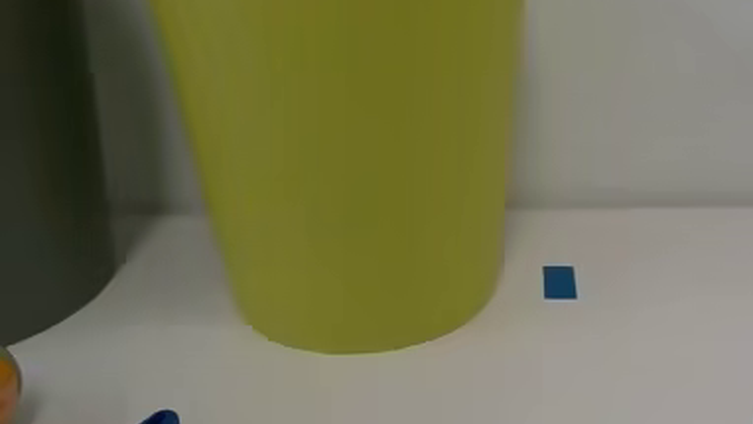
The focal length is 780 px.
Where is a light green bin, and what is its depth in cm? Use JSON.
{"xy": [338, 103], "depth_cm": 33.3}
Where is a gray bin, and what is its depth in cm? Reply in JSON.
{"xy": [42, 103], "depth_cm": 39.3}
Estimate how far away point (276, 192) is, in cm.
36.0
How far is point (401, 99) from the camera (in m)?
0.34
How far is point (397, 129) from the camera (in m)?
0.34
